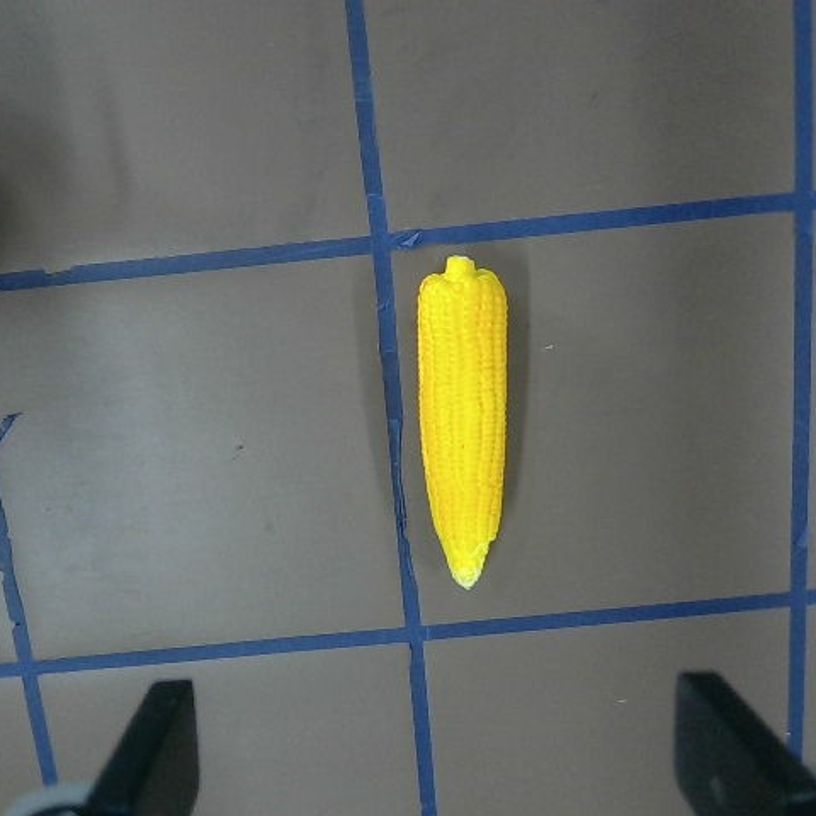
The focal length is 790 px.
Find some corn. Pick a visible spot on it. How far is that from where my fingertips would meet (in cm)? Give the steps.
Where the fingertips would meet: at (430, 694), depth ≈ 16.0 cm
Corn: at (461, 301), depth ≈ 40.4 cm
Forward = object depth - fingertip depth = 40.4 - 16.0 = 24.4 cm
Right of the fingertips ≈ 3.4 cm
Down from the fingertips ≈ -11.4 cm
Distance = √(forward² + right² + down²) = √(24.4² + 3.4² + (-11.4)²) = 27.1 cm
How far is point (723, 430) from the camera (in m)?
0.468
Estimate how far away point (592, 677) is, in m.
0.502
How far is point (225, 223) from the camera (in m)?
0.442
